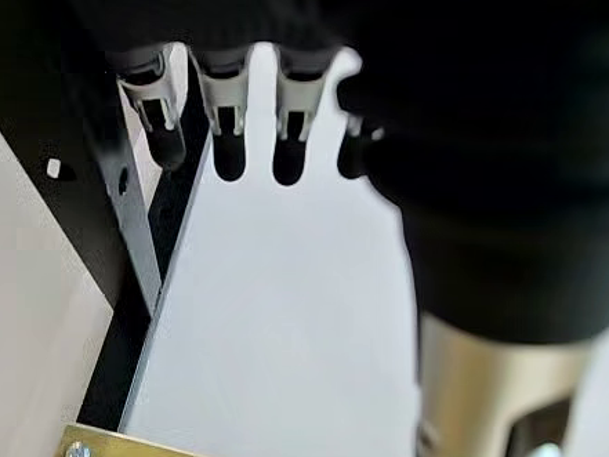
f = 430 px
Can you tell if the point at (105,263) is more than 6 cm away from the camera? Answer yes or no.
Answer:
Yes.
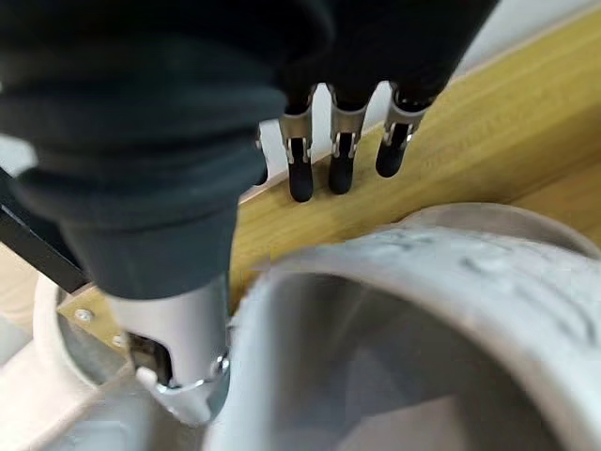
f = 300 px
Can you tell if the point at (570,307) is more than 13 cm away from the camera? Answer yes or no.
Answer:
No.
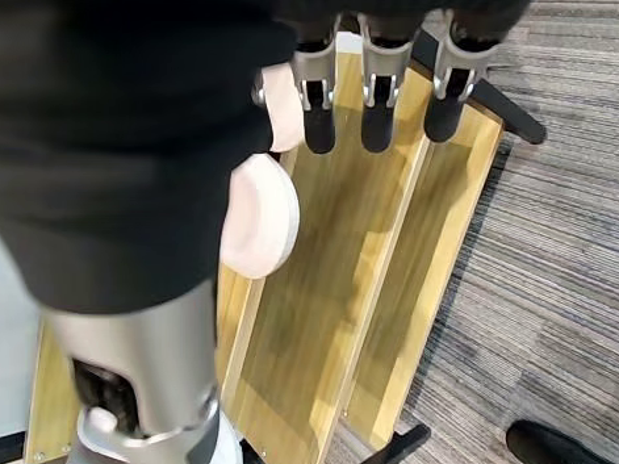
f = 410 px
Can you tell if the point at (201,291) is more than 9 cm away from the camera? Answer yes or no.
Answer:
No.
